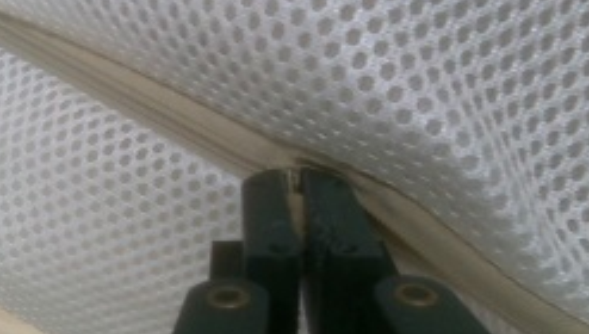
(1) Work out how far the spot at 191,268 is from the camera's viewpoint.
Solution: That's 11.0 cm.
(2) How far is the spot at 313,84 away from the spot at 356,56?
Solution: About 1.0 cm apart.
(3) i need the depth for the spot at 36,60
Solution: The camera is 11.6 cm from the spot at 36,60.
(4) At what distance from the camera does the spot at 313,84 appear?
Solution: It's 10.1 cm away.
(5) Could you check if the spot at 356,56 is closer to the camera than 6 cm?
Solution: No.
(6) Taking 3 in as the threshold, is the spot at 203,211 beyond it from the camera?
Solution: Yes.
